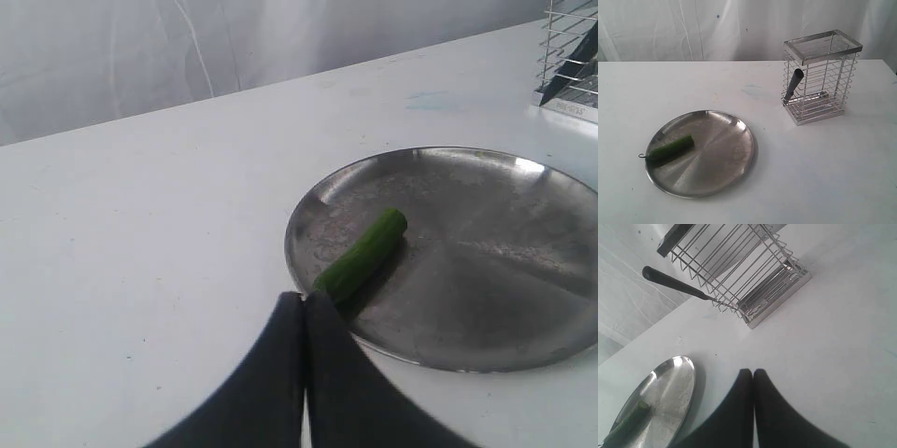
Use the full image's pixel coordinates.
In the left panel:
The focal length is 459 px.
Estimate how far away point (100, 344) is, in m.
0.33
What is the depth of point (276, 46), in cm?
77.5
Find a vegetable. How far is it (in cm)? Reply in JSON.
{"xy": [364, 255], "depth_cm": 34.2}
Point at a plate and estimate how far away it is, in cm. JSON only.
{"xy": [486, 281], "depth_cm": 33.3}
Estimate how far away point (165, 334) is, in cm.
33.0
